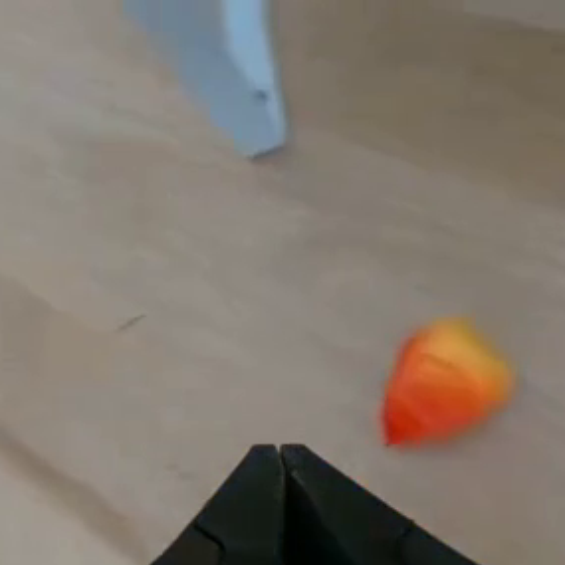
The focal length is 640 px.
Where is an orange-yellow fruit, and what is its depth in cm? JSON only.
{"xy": [451, 385], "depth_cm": 15.3}
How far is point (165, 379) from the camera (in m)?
0.210
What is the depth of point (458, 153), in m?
0.183
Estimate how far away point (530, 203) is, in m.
0.173
